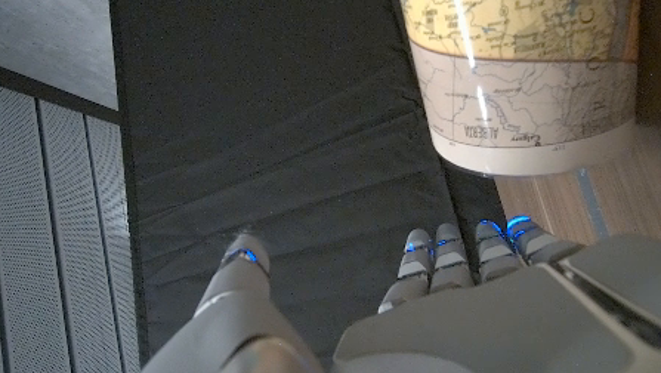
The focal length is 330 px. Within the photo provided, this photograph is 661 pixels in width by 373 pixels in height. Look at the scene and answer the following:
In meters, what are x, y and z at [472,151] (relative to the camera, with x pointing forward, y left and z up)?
(0.155, -0.069, 0.015)

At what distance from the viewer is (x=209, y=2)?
89.0 centimetres

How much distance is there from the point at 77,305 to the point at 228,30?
1.24 m

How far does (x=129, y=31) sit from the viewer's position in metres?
1.00

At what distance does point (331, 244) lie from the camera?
672 mm

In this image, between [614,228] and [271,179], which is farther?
[271,179]

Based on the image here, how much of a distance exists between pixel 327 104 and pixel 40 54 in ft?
4.34

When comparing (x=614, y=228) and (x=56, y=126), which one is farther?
(x=56, y=126)

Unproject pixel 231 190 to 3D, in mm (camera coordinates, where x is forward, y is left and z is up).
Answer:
(788, 229, -10)

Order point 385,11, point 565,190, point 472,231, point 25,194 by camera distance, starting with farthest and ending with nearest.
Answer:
point 25,194, point 385,11, point 472,231, point 565,190

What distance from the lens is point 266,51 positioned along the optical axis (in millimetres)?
799

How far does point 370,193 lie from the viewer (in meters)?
0.66

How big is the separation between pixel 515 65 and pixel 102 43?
5.457 ft

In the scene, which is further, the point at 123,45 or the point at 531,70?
the point at 123,45

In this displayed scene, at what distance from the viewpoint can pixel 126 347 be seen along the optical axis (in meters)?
1.51

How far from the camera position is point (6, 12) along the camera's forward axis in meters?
1.21

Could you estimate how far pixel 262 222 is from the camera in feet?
2.44

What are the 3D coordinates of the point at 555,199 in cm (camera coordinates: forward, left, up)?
(28.1, -20.3, -1.1)

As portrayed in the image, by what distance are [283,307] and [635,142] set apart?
0.64 meters

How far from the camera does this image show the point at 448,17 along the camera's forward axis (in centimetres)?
13.5

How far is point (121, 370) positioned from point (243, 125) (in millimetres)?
1301

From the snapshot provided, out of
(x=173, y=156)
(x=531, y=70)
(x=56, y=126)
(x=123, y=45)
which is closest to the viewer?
(x=531, y=70)

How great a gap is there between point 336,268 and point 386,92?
34.3 cm
